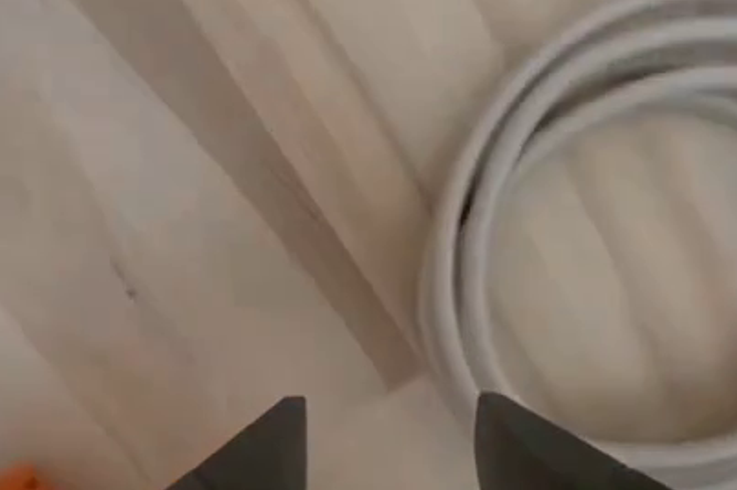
[INFO] the coil @ (x=710, y=260) forward separation from fingertips along the approach axis (cm): 8.1
[INFO] left-right and up-down from the gripper axis to the coil @ (x=710, y=260) (cm): right: 10.4, then up: 0.9
